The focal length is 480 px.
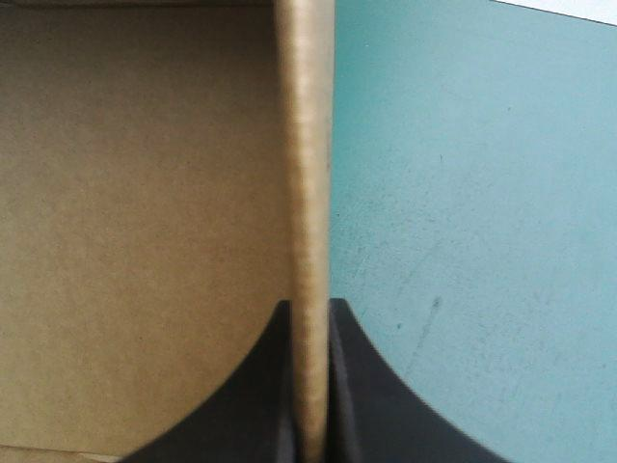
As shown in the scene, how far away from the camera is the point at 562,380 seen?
0.377 meters

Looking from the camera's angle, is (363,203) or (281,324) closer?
(281,324)

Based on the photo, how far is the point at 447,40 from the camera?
0.528 m

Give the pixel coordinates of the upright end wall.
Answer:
(308, 173)

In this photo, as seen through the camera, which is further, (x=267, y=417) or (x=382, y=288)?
(x=382, y=288)

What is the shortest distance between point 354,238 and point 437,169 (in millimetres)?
108

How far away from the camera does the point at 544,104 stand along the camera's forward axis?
483mm

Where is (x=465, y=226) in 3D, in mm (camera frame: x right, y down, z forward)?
(145, 16, 439)

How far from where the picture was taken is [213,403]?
75mm

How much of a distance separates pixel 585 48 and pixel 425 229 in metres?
0.269

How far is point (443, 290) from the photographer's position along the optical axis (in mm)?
416

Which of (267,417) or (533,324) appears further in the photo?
(533,324)

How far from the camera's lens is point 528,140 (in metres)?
0.468

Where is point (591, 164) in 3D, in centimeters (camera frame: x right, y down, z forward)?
(26.6, -4.2, 45.1)

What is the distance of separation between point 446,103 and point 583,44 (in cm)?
16.1

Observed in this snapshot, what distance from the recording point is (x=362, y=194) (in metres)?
0.463

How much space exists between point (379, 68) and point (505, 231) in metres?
0.221

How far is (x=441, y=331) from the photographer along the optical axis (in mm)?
402
